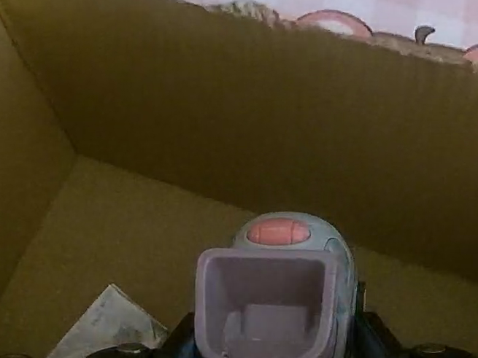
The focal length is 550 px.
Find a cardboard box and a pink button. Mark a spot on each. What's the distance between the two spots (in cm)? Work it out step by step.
Cardboard box: pixel (59, 135), depth ≈ 22.7 cm
Pink button: pixel (278, 231), depth ≈ 13.9 cm
Difference in the image plane ≈ 10.3 cm
Depth difference = 22.7 - 13.9 = 8.8 cm
Total distance = sqrt(difference in the image plane^2 + depth difference^2) = sqrt(10.3^2 + 8.8^2) = 13.5 cm
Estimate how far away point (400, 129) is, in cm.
14.2
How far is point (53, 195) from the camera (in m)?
0.237
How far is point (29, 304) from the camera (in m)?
0.214
